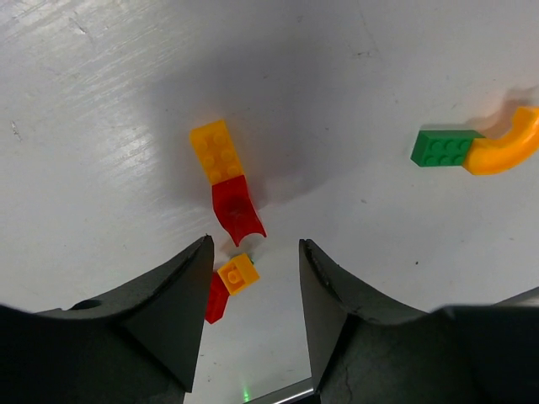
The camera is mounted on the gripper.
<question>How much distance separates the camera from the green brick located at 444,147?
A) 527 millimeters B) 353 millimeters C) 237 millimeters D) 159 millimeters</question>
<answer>D</answer>
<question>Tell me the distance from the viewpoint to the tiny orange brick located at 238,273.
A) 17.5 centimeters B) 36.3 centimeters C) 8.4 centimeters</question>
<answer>A</answer>
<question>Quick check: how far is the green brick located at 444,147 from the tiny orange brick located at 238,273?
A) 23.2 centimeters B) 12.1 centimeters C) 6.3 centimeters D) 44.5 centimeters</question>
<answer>B</answer>
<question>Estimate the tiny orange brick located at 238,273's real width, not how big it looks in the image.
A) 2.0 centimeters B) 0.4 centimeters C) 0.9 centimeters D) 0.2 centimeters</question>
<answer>A</answer>
